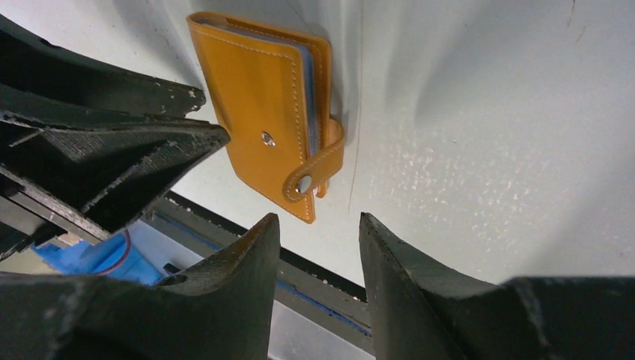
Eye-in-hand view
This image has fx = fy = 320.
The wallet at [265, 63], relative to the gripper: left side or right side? Left!
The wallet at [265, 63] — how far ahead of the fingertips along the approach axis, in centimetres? About 4.2 centimetres.
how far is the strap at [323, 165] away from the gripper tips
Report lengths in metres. Close to 0.026 metres.
